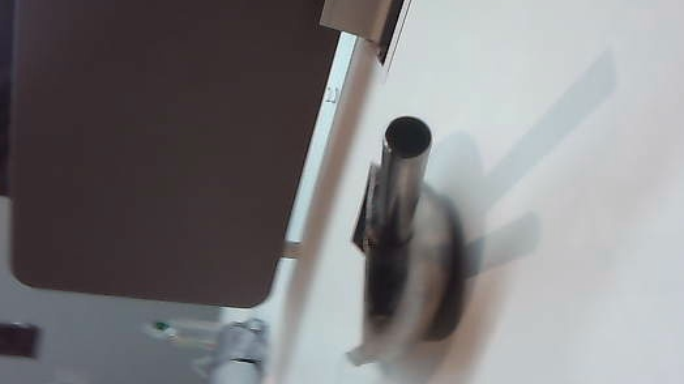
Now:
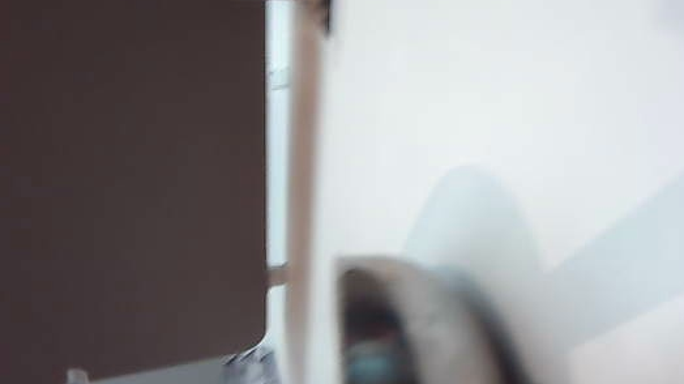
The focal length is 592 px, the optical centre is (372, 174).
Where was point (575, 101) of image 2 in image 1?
[511, 88]
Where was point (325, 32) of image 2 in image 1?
[380, 60]
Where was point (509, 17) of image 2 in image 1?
[492, 50]
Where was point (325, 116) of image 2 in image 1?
[366, 119]
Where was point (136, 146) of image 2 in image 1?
[219, 116]
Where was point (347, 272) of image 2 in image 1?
[378, 167]
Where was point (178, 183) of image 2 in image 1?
[240, 152]
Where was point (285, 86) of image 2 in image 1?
[334, 102]
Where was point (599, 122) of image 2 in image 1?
[519, 97]
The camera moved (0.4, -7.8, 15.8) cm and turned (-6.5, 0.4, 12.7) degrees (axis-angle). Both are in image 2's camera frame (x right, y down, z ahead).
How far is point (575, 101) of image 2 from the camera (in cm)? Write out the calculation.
In image 1: (511, 88)
Lens distortion: small
Corrected for the turn = (511, 88) rotated by (6.5, -0.4, -12.7) degrees = (480, -10)
Disparity in y = -10 - 101 = -111 px
Pixels from centre = -10 - 174 = -184 px
Depth = (focal length * move down - pixels from centre * move ahead) / disparity = (592 * (-7.8) - (-184) * 15.8) / (-111) = (-4617.6 - (-2907.2)) / (-111) = -1710.4 / (-111) = 15.4 cm
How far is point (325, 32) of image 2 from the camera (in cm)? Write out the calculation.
In image 1: (380, 60)
Lens distortion: small
Corrected for the turn = (380, 60) rotated by (6.5, -0.4, -12.7) degrees = (343, -9)
Disparity in y = -9 - 32 = -41 px
Pixels from centre = -9 - 174 = -183 px
Depth = (focal length * move down - pixels from centre * move ahead) / disparity = (592 * (-7.8) - (-183) * 15.8) / (-41) = (-4617.6 - (-2891.4)) / (-41) = -1726.2 / (-41) = 42.1 cm
